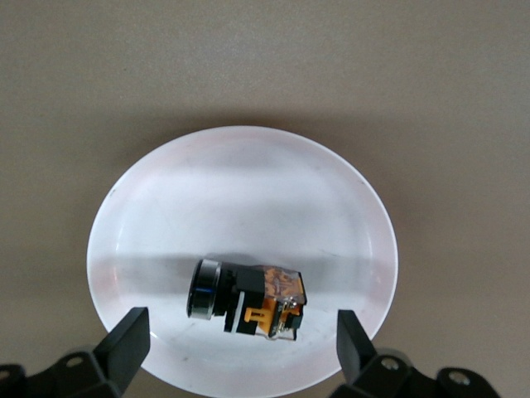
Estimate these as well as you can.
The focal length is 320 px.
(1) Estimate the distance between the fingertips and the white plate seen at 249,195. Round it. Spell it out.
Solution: seven centimetres
